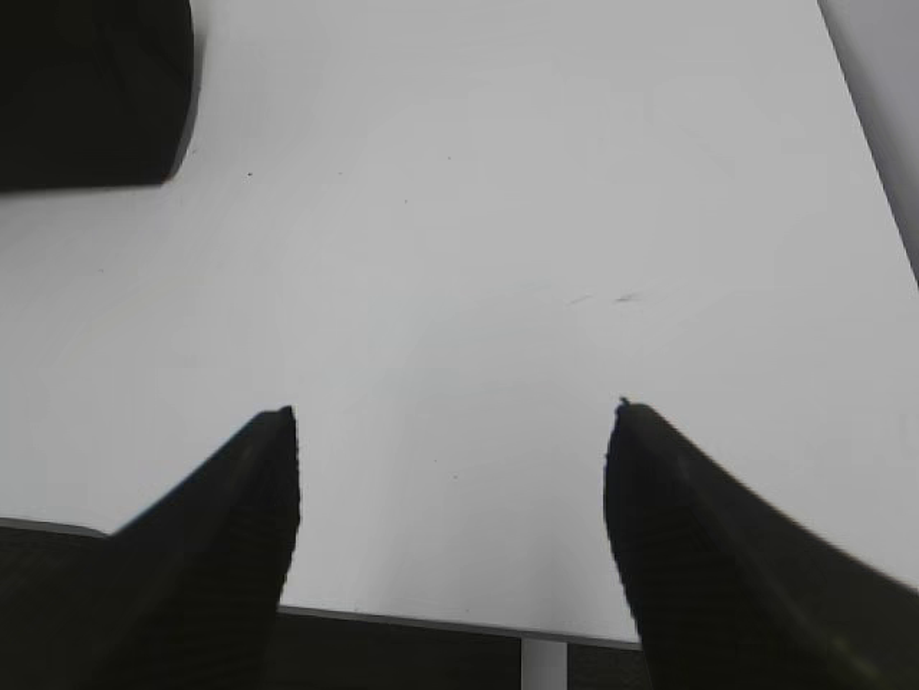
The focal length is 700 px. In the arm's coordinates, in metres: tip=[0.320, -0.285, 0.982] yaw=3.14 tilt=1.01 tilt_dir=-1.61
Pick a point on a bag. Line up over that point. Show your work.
Bag: pixel (92, 89)
Going straight down, the gripper lands at: (420, 665)
Error right in the image: about -0.183 m
Error up in the image: about 0.278 m
Image right, in the arm's axes = (cos(yaw), sin(yaw)) = (cos(3.14), sin(3.14)) = (-1.000, 0.002)
Image up, in the arm's axes = (-sin(yaw), cos(yaw)) = (-0.002, -1.000)
Move = error right * image right + error up * image up = -0.183 * (-1.000, 0.002) + 0.278 * (-0.002, -1.000) = (0.182, -0.278) m
Goal = tip + move = (0.320, -0.285) + (0.182, -0.278) = (0.502, -0.563) m
Distance to move = sqrt(0.182^2 + (-0.278)^2) = 0.332 m
Lined up before moving (within 0.02 m)? 0.332 >= 0.02, so no
